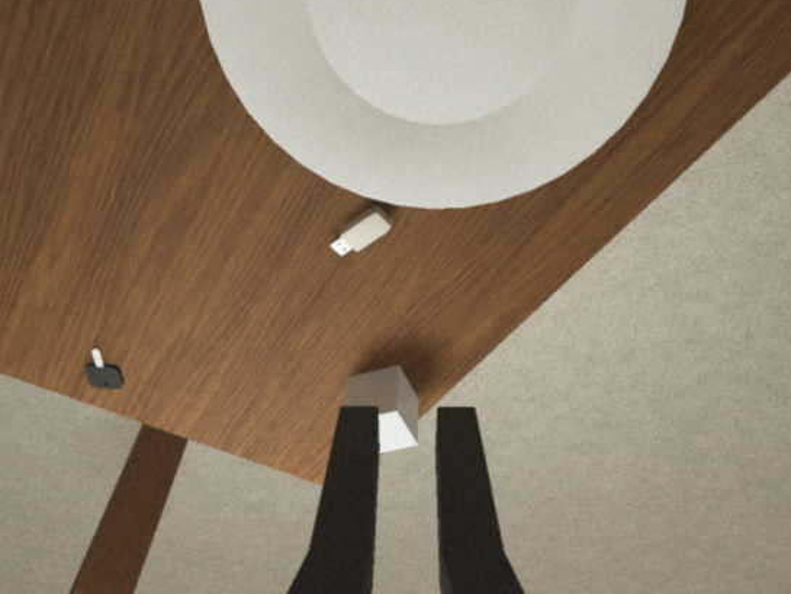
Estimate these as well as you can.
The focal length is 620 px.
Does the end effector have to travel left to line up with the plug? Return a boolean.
True
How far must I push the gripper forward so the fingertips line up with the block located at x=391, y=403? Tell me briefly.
It's 24.4 centimetres.
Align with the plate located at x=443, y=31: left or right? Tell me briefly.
Right, judging by the image.
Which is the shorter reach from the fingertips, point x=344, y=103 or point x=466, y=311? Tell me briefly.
Point x=344, y=103, it's closer.
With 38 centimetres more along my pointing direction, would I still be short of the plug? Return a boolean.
False
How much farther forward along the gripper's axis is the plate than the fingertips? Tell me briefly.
Roughly 27.0 centimetres ahead of the tips.
